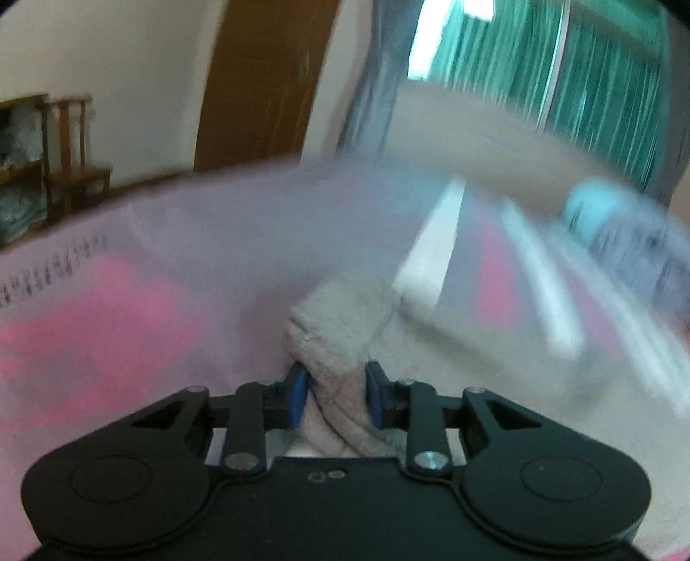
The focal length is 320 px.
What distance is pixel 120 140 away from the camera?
4.276ft

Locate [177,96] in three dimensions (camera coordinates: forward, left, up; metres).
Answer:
(1.478, 0.966, 1.205)

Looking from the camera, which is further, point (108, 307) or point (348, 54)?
point (348, 54)

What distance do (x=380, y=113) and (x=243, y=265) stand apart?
1.37 m

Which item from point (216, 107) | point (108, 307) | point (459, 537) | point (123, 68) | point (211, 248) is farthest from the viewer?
point (216, 107)

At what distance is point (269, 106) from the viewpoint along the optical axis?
1549 millimetres

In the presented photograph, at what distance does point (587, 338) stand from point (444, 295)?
23.1cm

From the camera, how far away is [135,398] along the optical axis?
14.3 centimetres

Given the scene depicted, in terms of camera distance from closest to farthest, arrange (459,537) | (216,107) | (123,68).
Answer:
(459,537) < (123,68) < (216,107)

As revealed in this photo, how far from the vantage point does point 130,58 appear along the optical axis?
3.426ft

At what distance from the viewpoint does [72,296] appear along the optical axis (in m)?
0.18

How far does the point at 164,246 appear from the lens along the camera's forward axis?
0.27m

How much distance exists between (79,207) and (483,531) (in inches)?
66.57

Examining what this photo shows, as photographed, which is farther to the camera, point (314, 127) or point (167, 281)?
point (314, 127)

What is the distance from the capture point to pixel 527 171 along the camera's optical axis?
1299 millimetres

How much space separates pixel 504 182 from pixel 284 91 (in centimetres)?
126.0

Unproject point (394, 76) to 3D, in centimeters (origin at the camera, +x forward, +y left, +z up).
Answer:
(124.5, -27.1, 104.4)

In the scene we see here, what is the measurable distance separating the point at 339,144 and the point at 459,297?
1.35m

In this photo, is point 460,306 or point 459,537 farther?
point 460,306

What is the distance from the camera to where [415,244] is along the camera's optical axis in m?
0.44

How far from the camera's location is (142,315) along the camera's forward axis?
193mm

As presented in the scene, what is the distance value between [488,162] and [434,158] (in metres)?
0.27

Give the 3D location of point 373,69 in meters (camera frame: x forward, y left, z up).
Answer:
(1.226, -0.167, 1.068)
